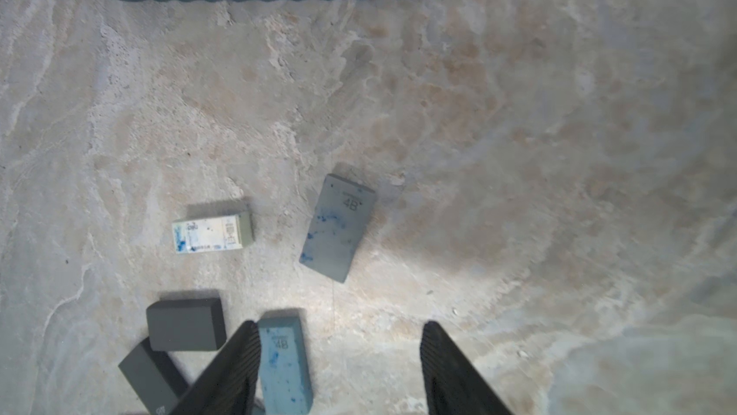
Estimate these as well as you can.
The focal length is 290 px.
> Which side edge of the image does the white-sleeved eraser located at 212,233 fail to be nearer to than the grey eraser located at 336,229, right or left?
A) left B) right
B) right
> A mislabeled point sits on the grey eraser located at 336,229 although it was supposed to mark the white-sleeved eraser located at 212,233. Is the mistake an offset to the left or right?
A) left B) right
B) right
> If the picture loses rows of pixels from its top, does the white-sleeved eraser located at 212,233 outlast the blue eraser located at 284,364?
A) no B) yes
A) no
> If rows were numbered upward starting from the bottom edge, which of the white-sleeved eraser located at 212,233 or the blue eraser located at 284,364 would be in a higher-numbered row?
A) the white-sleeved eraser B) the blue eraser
A) the white-sleeved eraser
